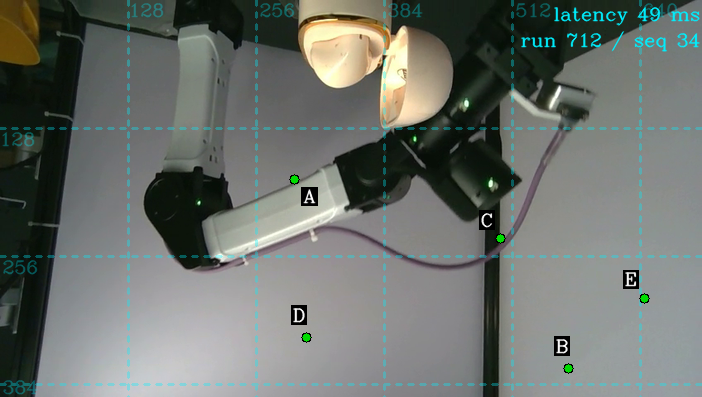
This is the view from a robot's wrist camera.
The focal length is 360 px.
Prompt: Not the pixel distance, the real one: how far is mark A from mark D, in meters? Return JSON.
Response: {"answer_m": 0.359}

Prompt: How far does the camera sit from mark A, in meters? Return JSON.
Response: {"answer_m": 0.834}

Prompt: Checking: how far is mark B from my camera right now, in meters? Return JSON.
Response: {"answer_m": 0.753}

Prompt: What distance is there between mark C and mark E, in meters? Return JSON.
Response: {"answer_m": 0.368}

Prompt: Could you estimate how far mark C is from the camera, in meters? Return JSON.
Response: {"answer_m": 0.973}

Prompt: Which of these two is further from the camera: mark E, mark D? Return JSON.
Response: {"answer": "mark D"}

